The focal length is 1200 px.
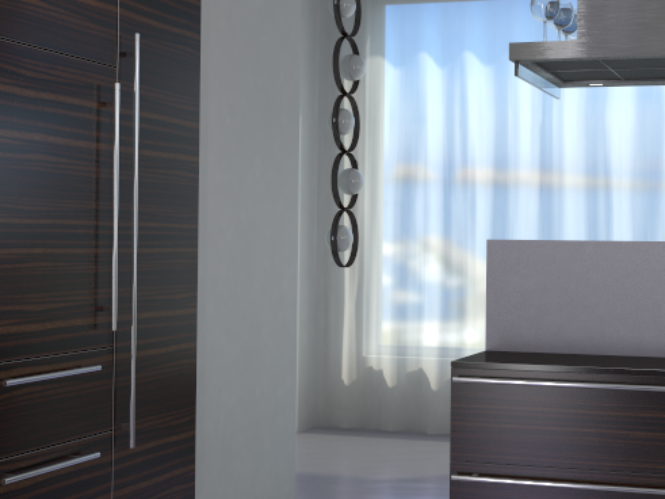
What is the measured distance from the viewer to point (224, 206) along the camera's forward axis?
17.4 feet

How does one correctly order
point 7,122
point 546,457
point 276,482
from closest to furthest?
1. point 7,122
2. point 546,457
3. point 276,482

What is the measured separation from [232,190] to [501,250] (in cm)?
129

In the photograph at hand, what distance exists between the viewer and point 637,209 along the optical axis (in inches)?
292

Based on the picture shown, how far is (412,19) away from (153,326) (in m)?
4.01

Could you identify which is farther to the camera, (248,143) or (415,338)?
(415,338)

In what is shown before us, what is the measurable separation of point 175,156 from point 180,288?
0.52 m

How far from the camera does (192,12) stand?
4913 mm

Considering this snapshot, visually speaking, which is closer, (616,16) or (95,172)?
(95,172)

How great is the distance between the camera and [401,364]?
26.4 ft

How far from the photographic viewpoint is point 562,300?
4.67m

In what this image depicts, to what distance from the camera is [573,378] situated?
4.19 metres

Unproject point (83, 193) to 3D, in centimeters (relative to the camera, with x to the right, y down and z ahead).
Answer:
(-85, -19, 425)

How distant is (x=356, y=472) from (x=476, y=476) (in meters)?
2.51

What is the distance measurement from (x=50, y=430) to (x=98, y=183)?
0.86 m

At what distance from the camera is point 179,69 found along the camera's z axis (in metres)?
4.82

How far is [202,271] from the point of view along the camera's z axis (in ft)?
16.9

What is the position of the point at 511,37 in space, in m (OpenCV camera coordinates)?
(1.17, -1.39, 7.79)

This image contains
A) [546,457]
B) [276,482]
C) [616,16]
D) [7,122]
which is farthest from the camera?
[276,482]

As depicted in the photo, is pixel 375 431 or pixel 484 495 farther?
pixel 375 431

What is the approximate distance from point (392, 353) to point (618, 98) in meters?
2.25

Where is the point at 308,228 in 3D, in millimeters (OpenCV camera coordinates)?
(-160, -143, 8247)

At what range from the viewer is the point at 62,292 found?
415 centimetres
